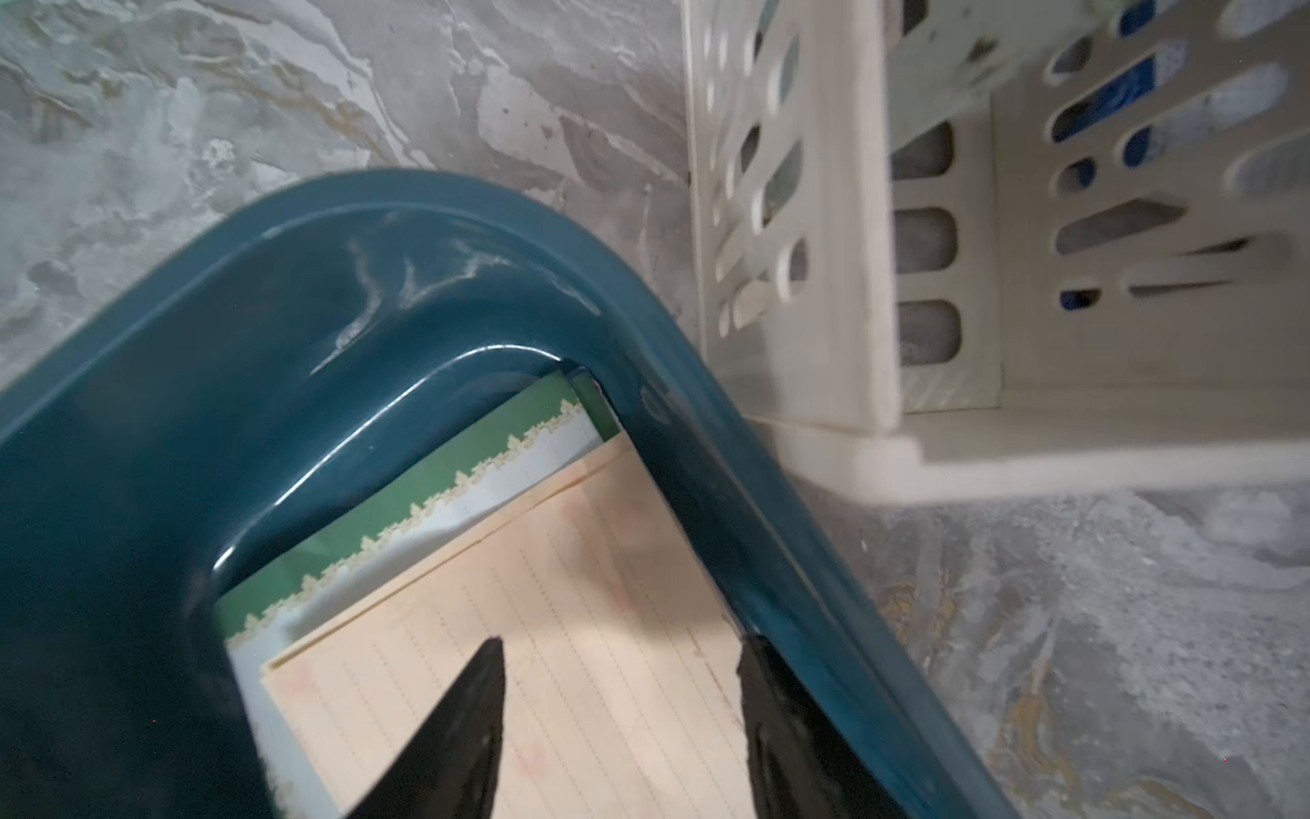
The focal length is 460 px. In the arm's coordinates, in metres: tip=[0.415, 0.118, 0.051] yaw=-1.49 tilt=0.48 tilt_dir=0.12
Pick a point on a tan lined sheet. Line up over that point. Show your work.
Tan lined sheet: pixel (575, 575)
Going straight down, the gripper lands at: (633, 618)
Error right in the picture ≈ -0.015 m
Error up in the picture ≈ 0.009 m
Picture right, in the arm's axes = (cos(yaw), sin(yaw)) = (cos(-1.49), sin(-1.49)) = (0.081, -0.997)
Picture up, in the arm's axes = (-sin(yaw), cos(yaw)) = (0.997, 0.081)
Move = error right × picture right + error up × picture up = -0.015 × (0.081, -0.997) + 0.009 × (0.997, 0.081) = (0.008, 0.016) m
Target = tip + move = (0.415, 0.118) + (0.008, 0.016) = (0.423, 0.134) m
Distance to move = √(0.008² + 0.016²) = 0.018 m
Already lined up (within 0.02 m)? 0.018 < 0.02, so yes
